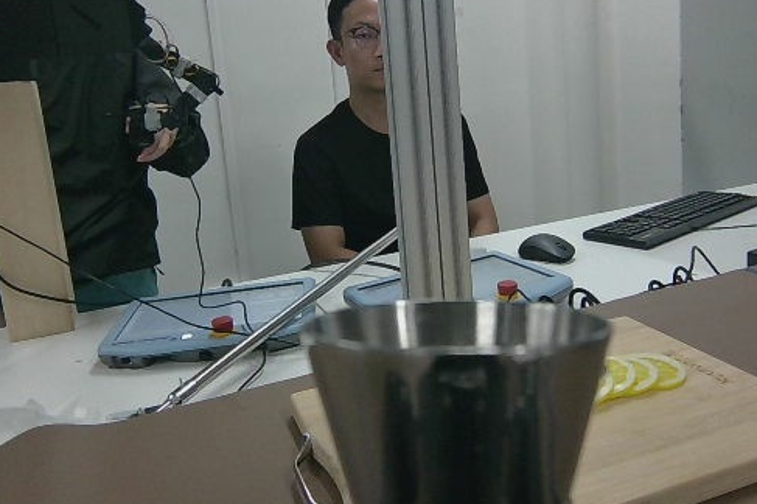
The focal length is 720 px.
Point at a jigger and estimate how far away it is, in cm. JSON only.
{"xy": [457, 403], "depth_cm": 10.0}
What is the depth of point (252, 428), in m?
0.568
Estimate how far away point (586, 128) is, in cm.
272.9
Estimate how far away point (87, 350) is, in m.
1.054
